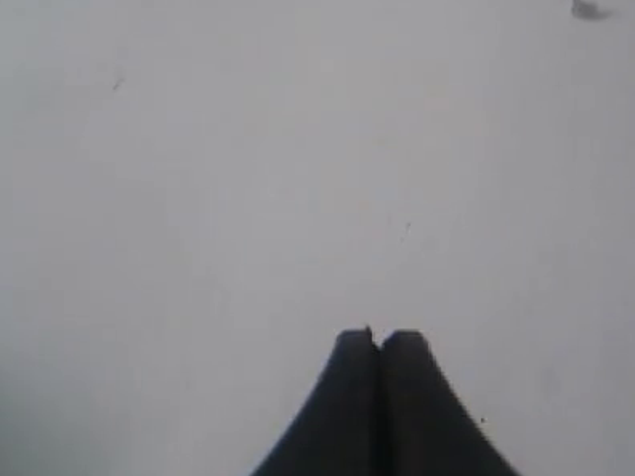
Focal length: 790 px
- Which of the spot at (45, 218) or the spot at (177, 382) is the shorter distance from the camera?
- The spot at (177, 382)
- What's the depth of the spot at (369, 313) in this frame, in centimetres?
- 34.4 cm
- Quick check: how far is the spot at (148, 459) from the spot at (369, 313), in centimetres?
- 10.5 cm
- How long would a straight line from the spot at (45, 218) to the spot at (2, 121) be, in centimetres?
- 7.6 cm
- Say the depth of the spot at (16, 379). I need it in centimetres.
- 34.4 cm
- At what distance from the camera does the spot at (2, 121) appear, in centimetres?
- 43.0 cm
